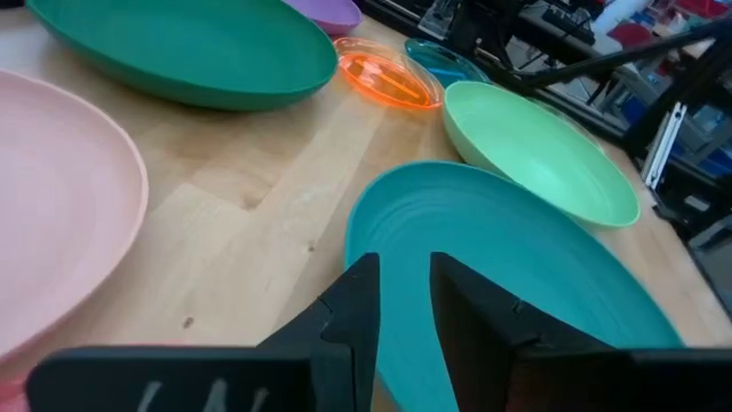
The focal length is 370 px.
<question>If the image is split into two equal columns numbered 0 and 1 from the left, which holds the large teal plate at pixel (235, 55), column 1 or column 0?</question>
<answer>Column 0</answer>
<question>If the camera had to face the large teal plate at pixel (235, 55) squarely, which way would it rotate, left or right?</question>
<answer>Left</answer>
